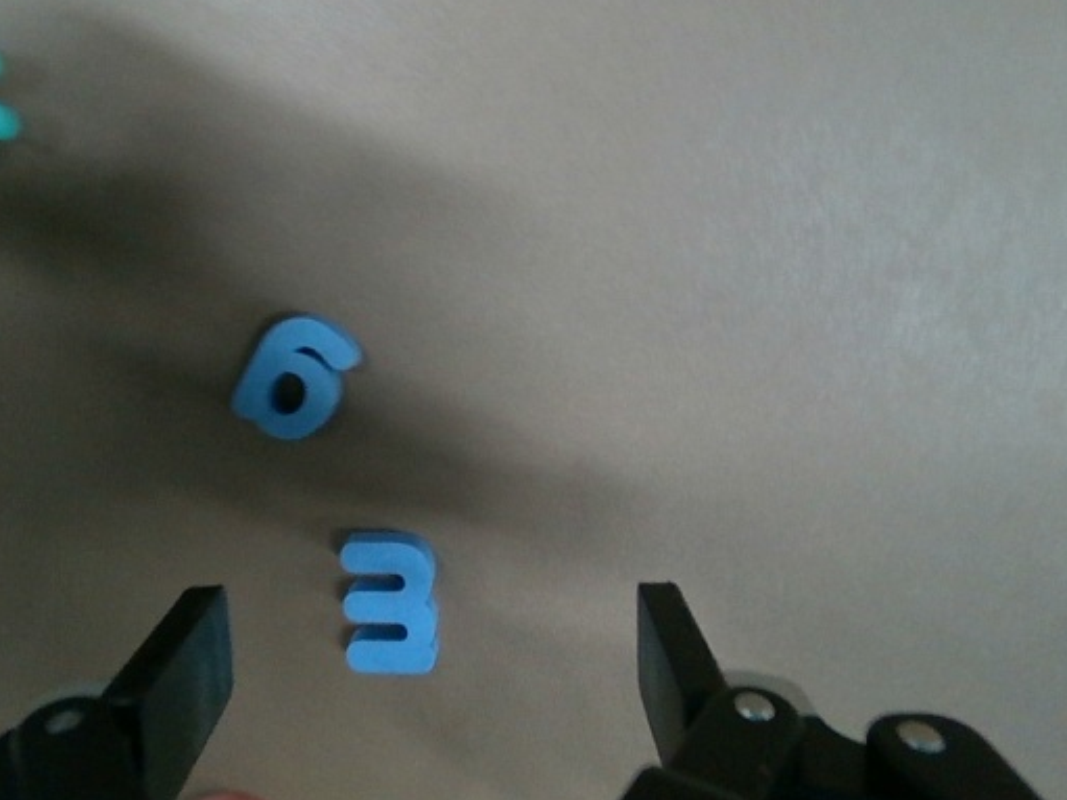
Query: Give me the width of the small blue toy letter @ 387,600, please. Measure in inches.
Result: 1.0 inches
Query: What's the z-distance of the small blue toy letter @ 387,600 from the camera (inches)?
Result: 8.4 inches
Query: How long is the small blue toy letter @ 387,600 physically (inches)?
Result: 1.5 inches
